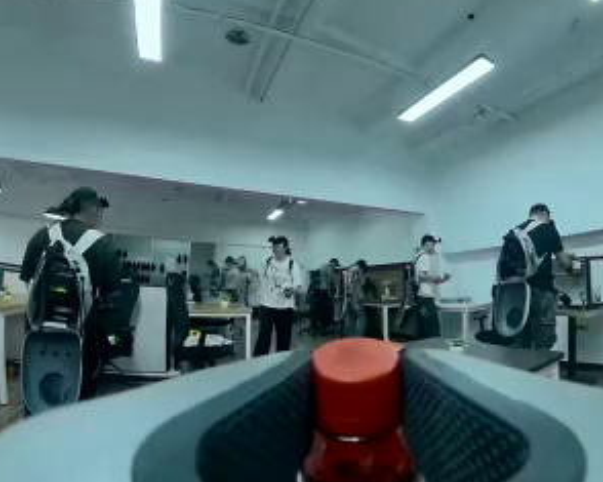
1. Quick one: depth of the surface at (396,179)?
447.3 centimeters.
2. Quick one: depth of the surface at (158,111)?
342.4 centimeters.
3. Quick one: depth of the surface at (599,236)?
230.4 centimeters.
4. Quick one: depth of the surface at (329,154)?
413.1 centimeters.
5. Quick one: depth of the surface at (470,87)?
305.3 centimeters.
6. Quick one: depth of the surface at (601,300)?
193.2 centimeters.
